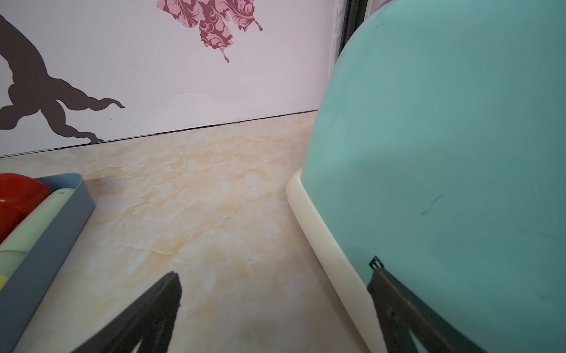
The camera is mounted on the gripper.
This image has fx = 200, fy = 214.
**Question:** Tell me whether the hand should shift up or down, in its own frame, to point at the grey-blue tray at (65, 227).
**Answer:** Down.

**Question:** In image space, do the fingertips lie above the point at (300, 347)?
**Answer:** Yes.

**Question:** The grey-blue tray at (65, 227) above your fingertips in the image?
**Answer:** Yes.

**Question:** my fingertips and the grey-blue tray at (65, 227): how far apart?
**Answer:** Approx. 0.253 m.

